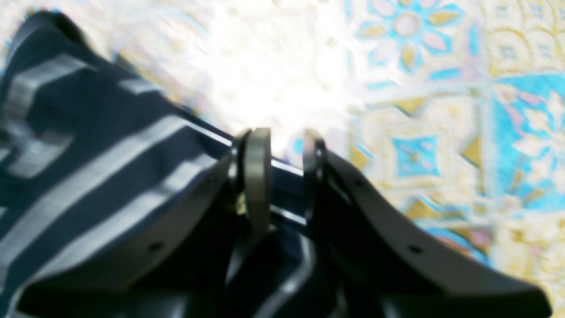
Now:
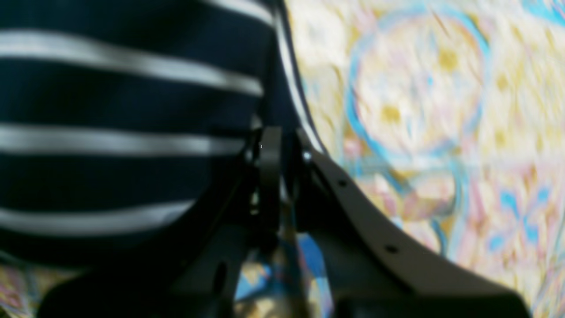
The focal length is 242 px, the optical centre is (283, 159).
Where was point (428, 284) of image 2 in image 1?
on the gripper
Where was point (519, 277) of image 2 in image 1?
out of view
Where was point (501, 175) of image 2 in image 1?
out of view
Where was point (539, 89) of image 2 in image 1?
out of view
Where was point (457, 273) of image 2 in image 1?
on the gripper
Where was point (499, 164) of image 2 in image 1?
out of view
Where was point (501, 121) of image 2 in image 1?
out of view
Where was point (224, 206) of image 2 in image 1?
on the gripper
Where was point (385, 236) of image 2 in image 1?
on the gripper
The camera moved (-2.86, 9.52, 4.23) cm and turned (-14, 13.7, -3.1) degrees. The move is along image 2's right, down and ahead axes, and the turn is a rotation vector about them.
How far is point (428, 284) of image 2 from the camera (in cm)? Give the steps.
Same point in image 1: it moves with the camera, so can't triangulate
Depth by eye ≈ 4.5 cm
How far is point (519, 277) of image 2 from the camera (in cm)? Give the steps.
Same point in image 1: out of view, so can't triangulate
Depth by eye ≈ 17.6 cm
